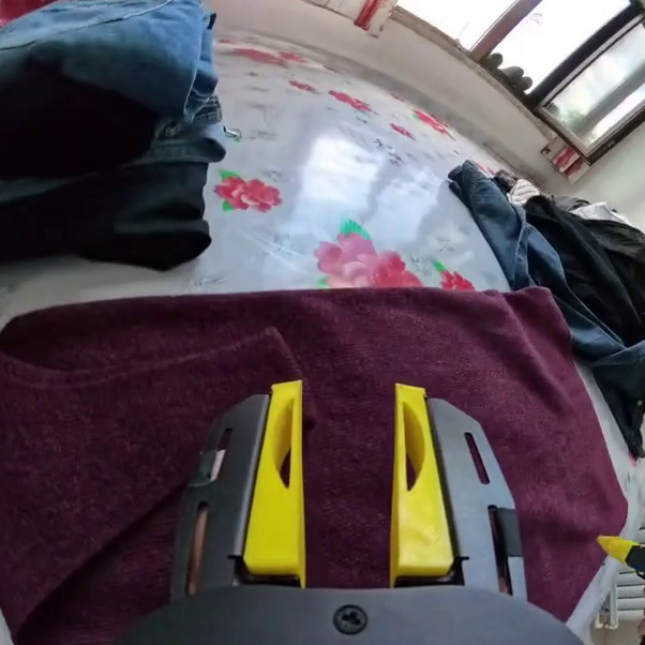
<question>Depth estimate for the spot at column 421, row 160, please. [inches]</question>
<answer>About 27.0 in</answer>
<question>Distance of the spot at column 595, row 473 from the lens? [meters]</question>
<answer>About 0.292 m</answer>
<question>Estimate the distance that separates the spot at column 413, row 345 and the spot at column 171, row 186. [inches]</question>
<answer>About 10.6 in</answer>
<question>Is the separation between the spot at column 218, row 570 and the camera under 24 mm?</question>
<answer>Nope</answer>
